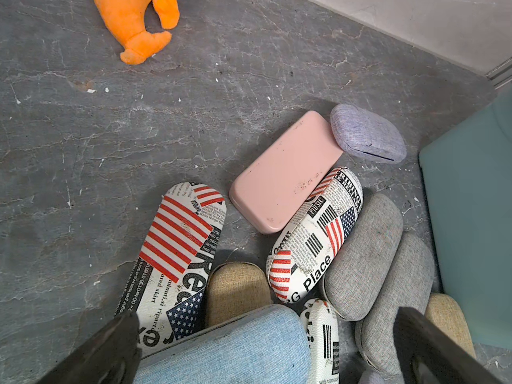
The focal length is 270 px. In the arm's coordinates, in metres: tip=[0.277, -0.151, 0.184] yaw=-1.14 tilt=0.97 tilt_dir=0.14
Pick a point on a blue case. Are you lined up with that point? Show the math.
Blue case: at (218, 370)
Going straight down, the gripper lands at: (197, 320)
Offset right in the picture: about 0.008 m
Offset up in the picture: about -0.026 m
Picture right, in the arm's axes = (cos(yaw), sin(yaw)) = (cos(-1.14), sin(-1.14)) = (0.418, -0.909)
Picture up, in the arm's axes = (-sin(yaw), cos(yaw)) = (0.909, 0.418)
Move = offset right * picture right + offset up * picture up = 0.008 * (0.418, -0.909) + (-0.026) * (0.909, 0.418) = (-0.020, -0.018) m
Target = tip + move = (0.277, -0.151) + (-0.020, -0.018) = (0.257, -0.169) m
Distance to move = sqrt((-0.020)^2 + (-0.018)^2) = 0.027 m
Lined up (within 0.02 m)? 0.027 >= 0.02, so no
